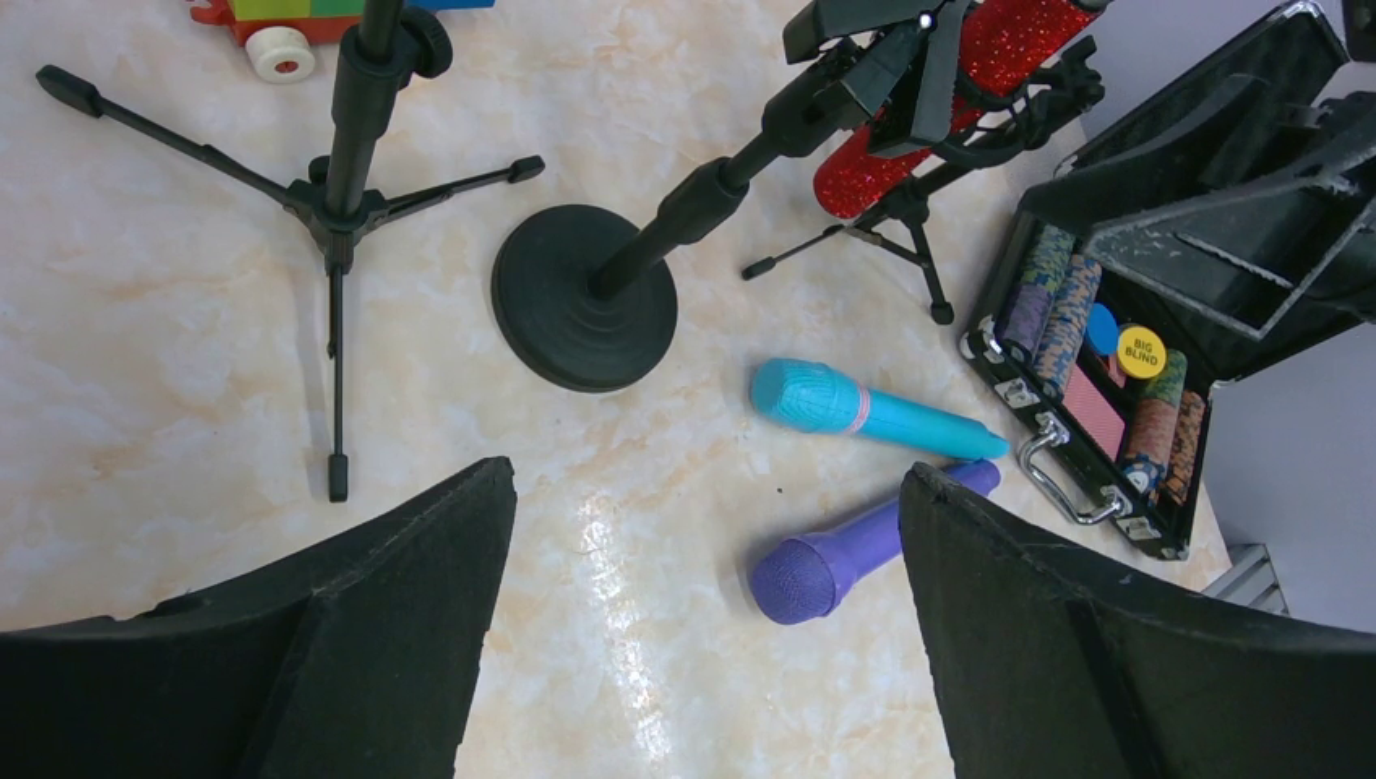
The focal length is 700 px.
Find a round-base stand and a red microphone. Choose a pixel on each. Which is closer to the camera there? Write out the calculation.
Round-base stand: at (589, 341), depth ≈ 38.6 cm
Red microphone: at (1010, 47), depth ≈ 31.3 cm
Compare the depths: 31.3 < 38.6
Answer: red microphone
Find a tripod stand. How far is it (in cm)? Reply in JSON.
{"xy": [393, 47], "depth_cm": 21.4}
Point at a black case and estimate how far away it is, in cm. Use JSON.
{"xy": [1287, 52], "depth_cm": 55.1}
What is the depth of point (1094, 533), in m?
0.614
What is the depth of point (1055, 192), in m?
0.370
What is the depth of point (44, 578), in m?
0.263
